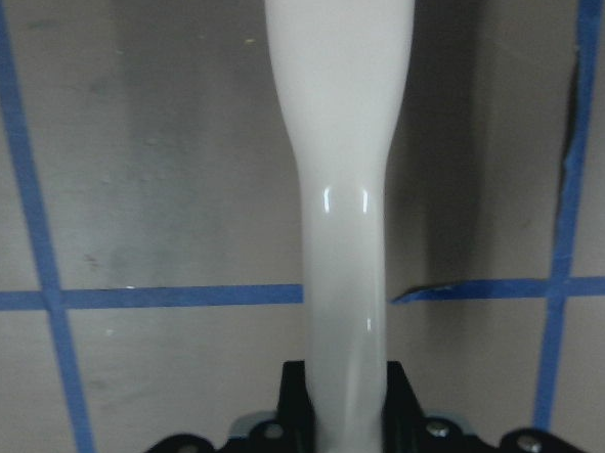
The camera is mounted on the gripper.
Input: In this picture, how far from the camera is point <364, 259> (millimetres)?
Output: 120
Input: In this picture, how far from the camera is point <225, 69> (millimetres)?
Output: 193
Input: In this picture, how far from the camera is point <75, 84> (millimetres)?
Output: 196
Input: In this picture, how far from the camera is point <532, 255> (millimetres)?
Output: 217
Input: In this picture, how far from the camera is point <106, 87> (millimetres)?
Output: 196
